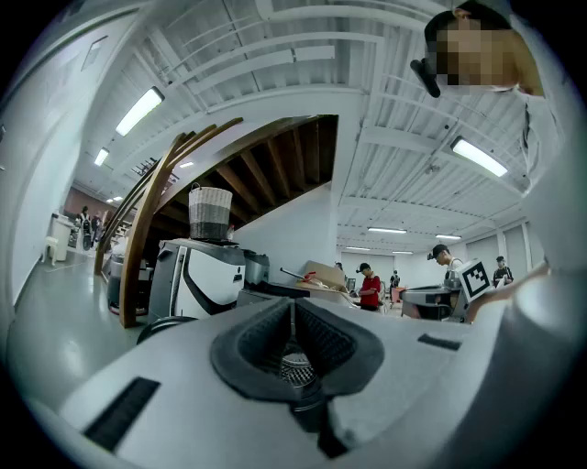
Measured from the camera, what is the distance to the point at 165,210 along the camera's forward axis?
1222 millimetres

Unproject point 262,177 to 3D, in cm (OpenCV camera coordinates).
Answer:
(-37.5, -69.6, 166.1)

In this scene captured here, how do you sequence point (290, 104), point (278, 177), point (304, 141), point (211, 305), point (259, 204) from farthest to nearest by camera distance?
point (259, 204)
point (278, 177)
point (304, 141)
point (290, 104)
point (211, 305)

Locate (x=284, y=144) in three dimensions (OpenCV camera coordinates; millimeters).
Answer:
(-83, -957, 1352)

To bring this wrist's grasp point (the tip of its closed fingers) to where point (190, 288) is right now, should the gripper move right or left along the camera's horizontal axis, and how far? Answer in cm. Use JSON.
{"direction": "left", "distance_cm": 68.9}

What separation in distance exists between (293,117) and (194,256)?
1.480 m

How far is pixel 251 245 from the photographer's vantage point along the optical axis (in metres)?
2.244

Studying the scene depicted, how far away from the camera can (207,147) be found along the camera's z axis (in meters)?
1.212

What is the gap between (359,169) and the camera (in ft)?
6.831

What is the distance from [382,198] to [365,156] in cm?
144.3

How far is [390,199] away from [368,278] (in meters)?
1.884

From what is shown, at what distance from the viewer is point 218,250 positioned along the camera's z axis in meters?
0.904

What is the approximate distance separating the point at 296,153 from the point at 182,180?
1272mm

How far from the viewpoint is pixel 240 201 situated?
6.090ft

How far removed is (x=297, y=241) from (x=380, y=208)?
2.258m

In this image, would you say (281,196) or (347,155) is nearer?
(347,155)

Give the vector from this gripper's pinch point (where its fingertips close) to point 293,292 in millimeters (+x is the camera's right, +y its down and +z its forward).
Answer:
(-4, 312, 680)

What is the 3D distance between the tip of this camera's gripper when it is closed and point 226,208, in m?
1.190

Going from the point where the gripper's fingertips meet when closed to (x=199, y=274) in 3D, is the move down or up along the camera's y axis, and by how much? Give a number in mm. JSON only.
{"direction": "down", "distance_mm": 230}

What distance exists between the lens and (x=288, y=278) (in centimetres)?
207.2

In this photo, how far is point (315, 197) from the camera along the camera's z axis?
2.369 m

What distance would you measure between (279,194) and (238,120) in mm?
1223

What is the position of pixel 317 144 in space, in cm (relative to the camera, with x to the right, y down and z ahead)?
(30.2, -105.0, 147.1)

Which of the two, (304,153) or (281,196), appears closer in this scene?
(304,153)

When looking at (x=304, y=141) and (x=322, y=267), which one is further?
(x=322, y=267)

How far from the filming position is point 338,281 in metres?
1.827

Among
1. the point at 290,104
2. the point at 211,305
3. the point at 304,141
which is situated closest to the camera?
the point at 211,305
